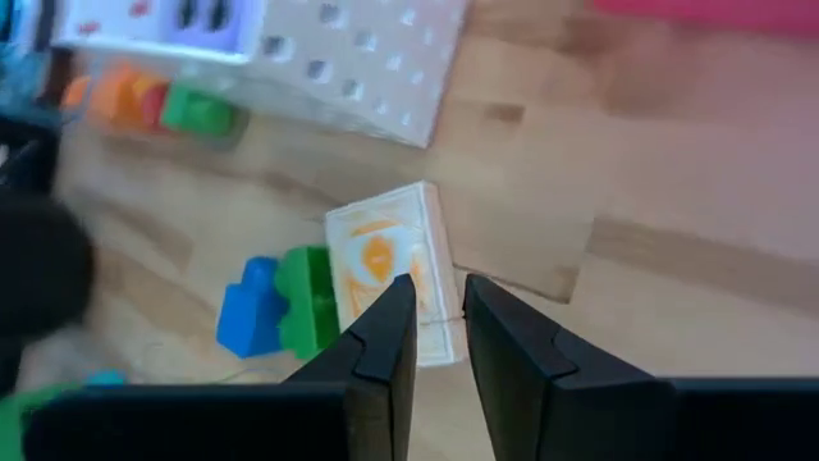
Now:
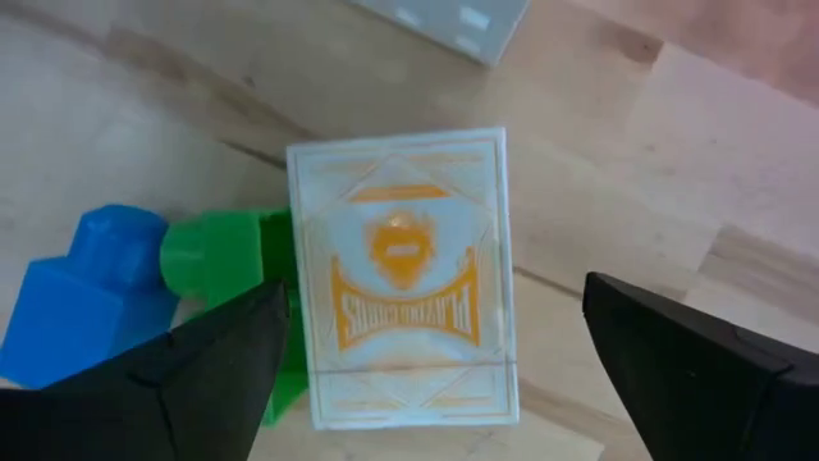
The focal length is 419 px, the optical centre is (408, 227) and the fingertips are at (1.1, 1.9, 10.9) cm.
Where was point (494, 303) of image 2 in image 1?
[429, 284]
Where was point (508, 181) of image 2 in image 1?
[427, 211]
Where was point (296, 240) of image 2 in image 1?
[331, 262]
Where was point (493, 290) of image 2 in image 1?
[428, 276]
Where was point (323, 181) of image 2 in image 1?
[340, 227]
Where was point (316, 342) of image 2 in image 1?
[343, 318]
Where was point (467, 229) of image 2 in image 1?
[410, 242]
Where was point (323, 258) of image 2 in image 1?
[343, 269]
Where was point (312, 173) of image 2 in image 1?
[335, 224]
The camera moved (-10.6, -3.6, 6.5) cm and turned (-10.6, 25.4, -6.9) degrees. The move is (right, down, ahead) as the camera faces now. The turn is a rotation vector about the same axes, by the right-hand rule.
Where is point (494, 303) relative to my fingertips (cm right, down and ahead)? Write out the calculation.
Same point in image 1: (429, 284)
Lens distortion: small
Without the rotation = (429, 284) rotated by (10.6, -25.4, 6.9) degrees = (232, 197)
Parallax in x = 232 - 494 = -262 px
Pixels from centre = 232 - 408 = -176 px
Depth = (focal length · move right - pixels from centre · move ahead) / parallax = (419 · (-10.6) - (-176) · 6.5) / (-262) = (-4441.4 - (-1144)) / (-262) = -3297.4 / (-262) = 12.6 cm
Right of the camera = (x - centre x) · depth / focal length = (494 - 408) · 12.6 / 419 = 2.6 cm
Down from the camera = (y - centre y) · depth / focal length = (303 - 227) · 12.6 / 419 = 2.3 cm
Offset = (right, down, depth) - fingertips = (2.6, 2.3, 12.6) - (1.1, 1.9, 10.9) = (1.5, 0.4, 1.7) cm
Would the fingertips close on that exact spot? maybe
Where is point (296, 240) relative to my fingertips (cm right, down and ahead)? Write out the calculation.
Same point in image 1: (331, 262)
Lens distortion: small
Without the rotation = (331, 262) rotated by (10.6, -25.4, 6.9) degrees = (105, 157)
Parallax in x = 105 - 296 = -191 px
Pixels from centre = 105 - 408 = -303 px
Depth = (focal length · move right - pixels from centre · move ahead) / parallax = (419 · (-10.6) - (-303) · 6.5) / (-191) = (-4441.4 - (-1969.5)) / (-191) = -2471.9 / (-191) = 12.9 cm
Right of the camera = (x - centre x) · depth / focal length = (296 - 408) · 12.9 / 419 = -3.4 cm
Down from the camera = (y - centre y) · depth / focal length = (240 - 227) · 12.9 / 419 = 0.4 cm
Offset = (right, down, depth) - fingertips = (-3.4, 0.4, 12.9) - (1.1, 1.9, 10.9) = (-4.5, -1.5, 2.0) cm
Would the fingertips close on that exact spot? no
